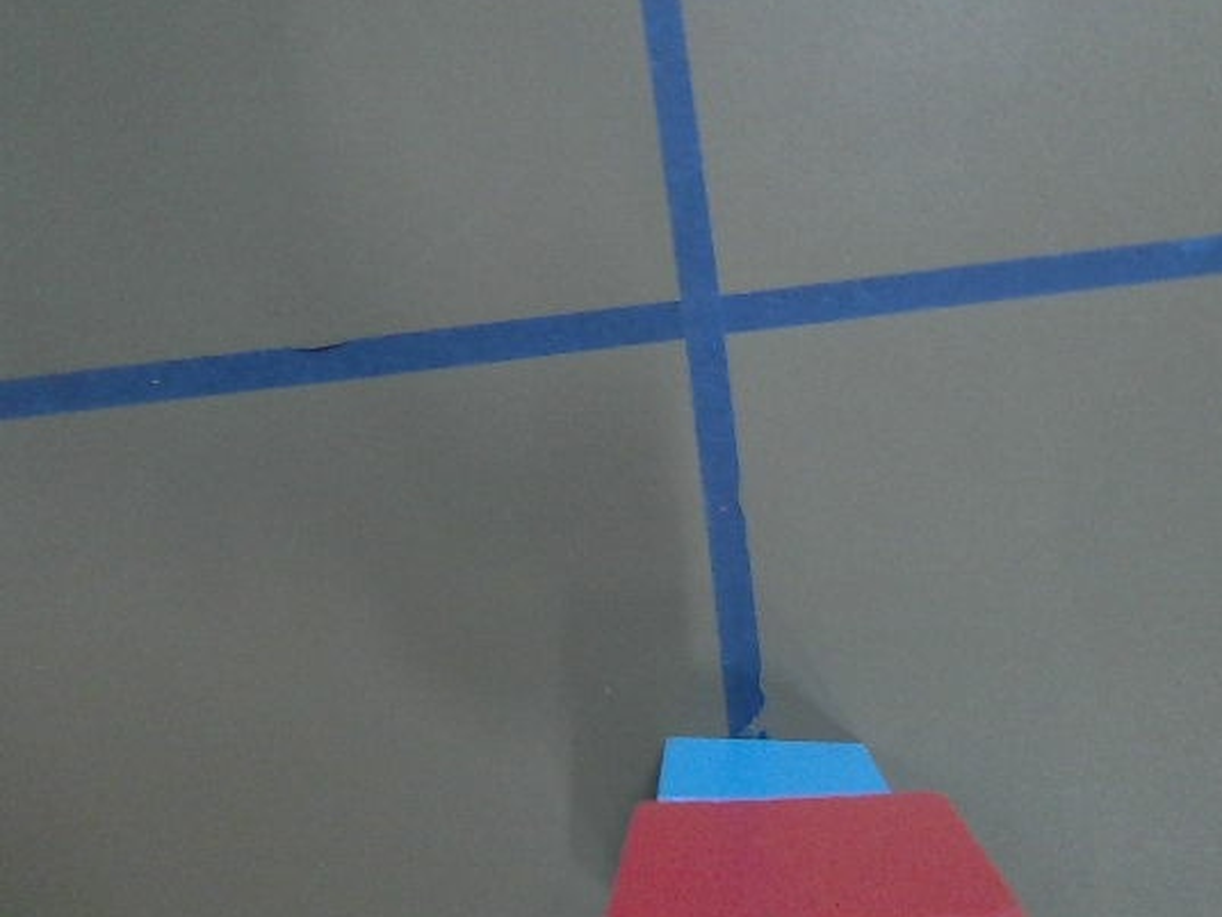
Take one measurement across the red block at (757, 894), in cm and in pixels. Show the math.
Real span ≈ 5.2 cm
Endpoints: (614, 894), (1013, 894)
Span in pixels = 1013 - 614 = 399 px
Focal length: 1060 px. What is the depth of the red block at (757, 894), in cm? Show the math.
Depth = focal length * real span / span in pixels = 1060 * 5.2 / 399 = 13.8 cm
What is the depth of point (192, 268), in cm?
26.3
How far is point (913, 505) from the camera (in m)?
0.265
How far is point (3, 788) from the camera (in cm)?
26.2
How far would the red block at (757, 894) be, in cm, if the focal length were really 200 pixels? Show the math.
Depth = focal length * real span / span in pixels = 200 * 5.2 / 399 = 2.6 cm
